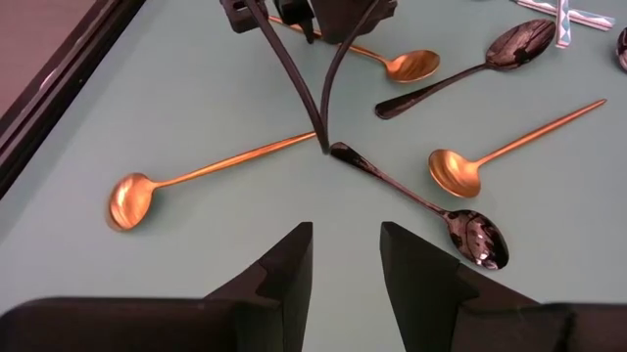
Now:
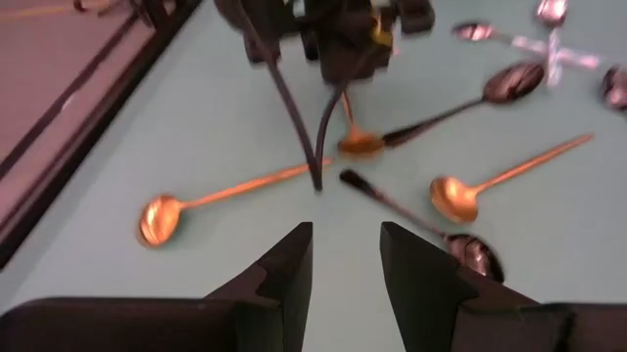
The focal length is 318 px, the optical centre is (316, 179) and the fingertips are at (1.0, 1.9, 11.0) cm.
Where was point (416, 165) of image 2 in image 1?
[413, 137]
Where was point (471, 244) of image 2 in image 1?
[473, 222]
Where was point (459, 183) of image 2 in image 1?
[460, 157]
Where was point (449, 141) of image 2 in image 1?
[448, 110]
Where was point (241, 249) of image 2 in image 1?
[222, 232]
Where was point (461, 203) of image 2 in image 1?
[462, 178]
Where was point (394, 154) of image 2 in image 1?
[388, 125]
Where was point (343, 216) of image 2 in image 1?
[334, 195]
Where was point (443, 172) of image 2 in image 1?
[442, 145]
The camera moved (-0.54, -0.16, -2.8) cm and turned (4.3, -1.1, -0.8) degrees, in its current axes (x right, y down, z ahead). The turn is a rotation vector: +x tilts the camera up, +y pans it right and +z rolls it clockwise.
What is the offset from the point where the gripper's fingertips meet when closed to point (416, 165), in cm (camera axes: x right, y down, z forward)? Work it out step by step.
Match in image 1: (413, 137)
Lens distortion: small
Corrected for the turn = (413, 137) rotated by (-4.3, 1.1, 0.8) degrees = (419, 162)
Parallax in x = 419 - 416 = 3 px, too small to triangulate
Depth by eye ≈ 32.5 cm
Right of the camera = (x - centre x) * depth / focal length = (416 - 316) * 32.5 / 318 = 10.2 cm
Down from the camera = (y - centre y) * depth / focal length = (165 - 179) * 32.5 / 318 = -1.4 cm
Offset = (right, down, depth) - fingertips = (10.2, -1.4, 32.5) - (1.0, 1.9, 11.0) = (9.2, -3.3, 21.5) cm
Is that point where the fingertips would close? no
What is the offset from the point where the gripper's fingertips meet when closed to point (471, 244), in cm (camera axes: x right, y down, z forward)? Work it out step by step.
Match in image 1: (473, 222)
Lens distortion: small
Corrected for the turn = (473, 222) rotated by (-4.3, 1.1, 0.8) degrees = (482, 249)
Parallax in x = 482 - 471 = 11 px
Pixels from centre = 482 - 316 = 166 px
Depth = (focal length * move right - pixels from centre * move ahead) / parallax = (318 * (-0.54) - 166 * (-2.8)) / 11 = (-171.72 - (-464.8)) / 11 = 293.08 / 11 = 26.6 cm
Right of the camera = (x - centre x) * depth / focal length = (471 - 316) * 26.6 / 318 = 13.0 cm
Down from the camera = (y - centre y) * depth / focal length = (244 - 179) * 26.6 / 318 = 5.4 cm
Offset = (right, down, depth) - fingertips = (13.0, 5.4, 26.6) - (1.0, 1.9, 11.0) = (12.0, 3.5, 15.6) cm
Is that point where the fingertips would close? no
